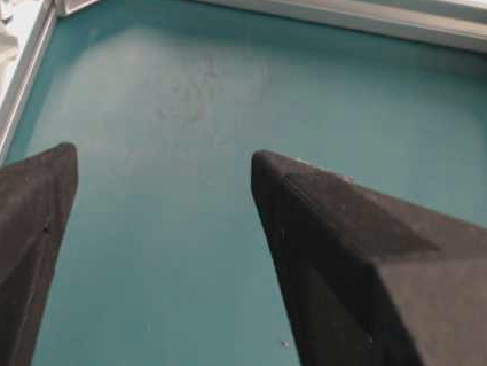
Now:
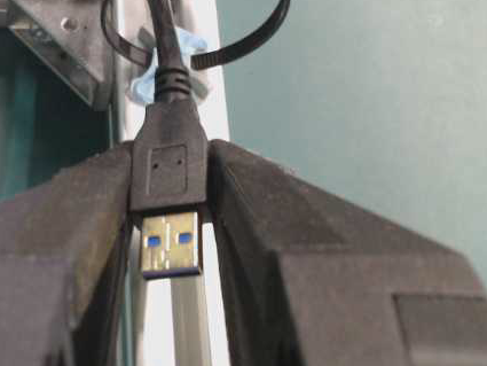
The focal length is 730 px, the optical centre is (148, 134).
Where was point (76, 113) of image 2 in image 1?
out of view
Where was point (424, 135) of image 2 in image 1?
out of view
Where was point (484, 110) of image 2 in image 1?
out of view
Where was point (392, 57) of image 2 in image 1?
out of view
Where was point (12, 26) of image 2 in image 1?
out of view
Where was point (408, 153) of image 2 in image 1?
out of view
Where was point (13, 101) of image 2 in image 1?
out of view
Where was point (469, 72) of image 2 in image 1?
out of view
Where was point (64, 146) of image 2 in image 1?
out of view
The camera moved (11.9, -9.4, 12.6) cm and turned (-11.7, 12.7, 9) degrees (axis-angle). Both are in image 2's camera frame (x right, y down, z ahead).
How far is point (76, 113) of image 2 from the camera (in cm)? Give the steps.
In image 1: out of view, so can't triangulate
Estimated depth ≈ 21.8 cm
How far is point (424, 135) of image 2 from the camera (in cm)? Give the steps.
In image 1: out of view, so can't triangulate
Estimated depth ≈ 23.8 cm
